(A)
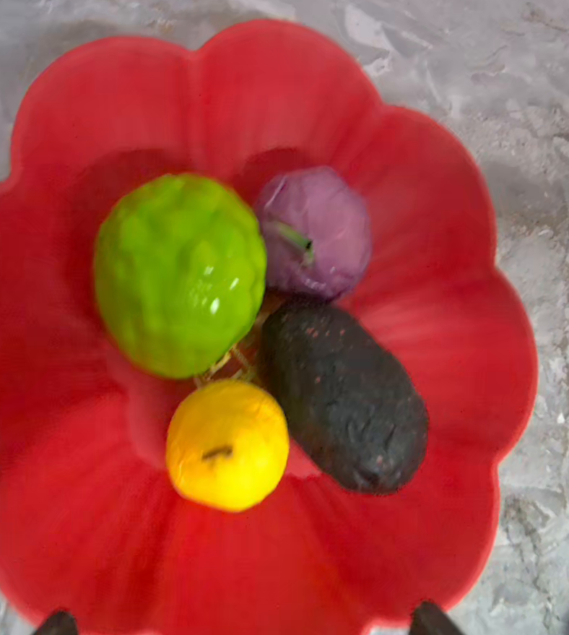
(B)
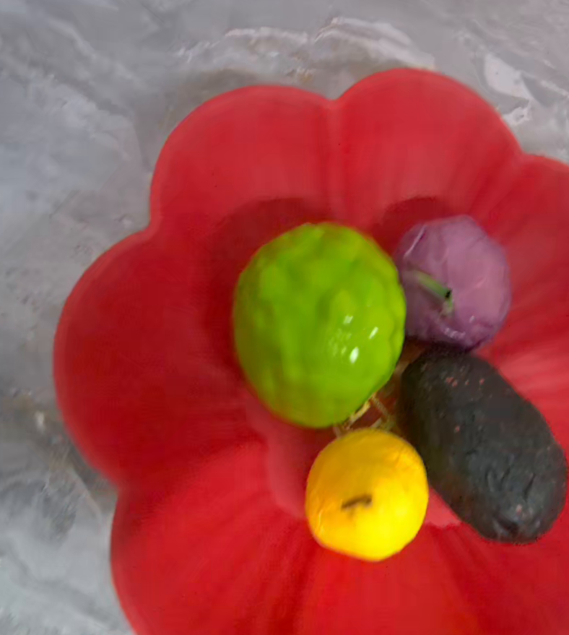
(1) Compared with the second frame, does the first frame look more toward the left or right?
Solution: right
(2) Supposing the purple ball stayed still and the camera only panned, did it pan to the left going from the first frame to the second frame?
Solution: yes
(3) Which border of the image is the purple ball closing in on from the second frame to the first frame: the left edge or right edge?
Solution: left edge
